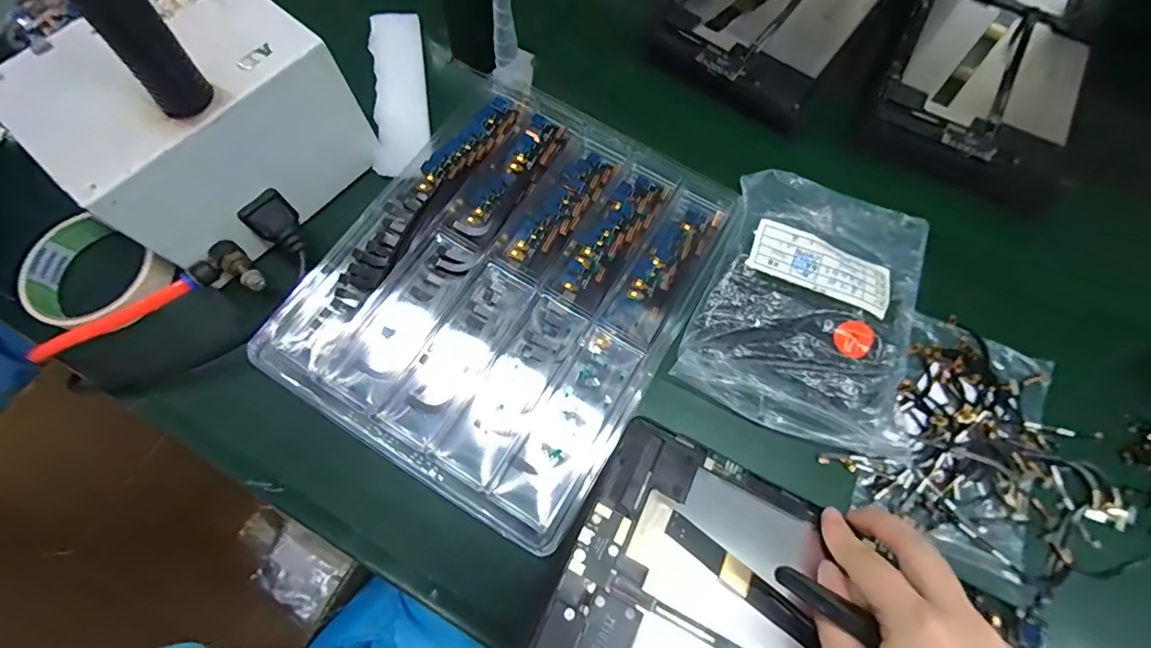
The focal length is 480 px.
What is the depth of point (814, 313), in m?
0.309
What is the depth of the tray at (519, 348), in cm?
32.3
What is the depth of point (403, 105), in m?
0.374
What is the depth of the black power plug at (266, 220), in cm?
31.9
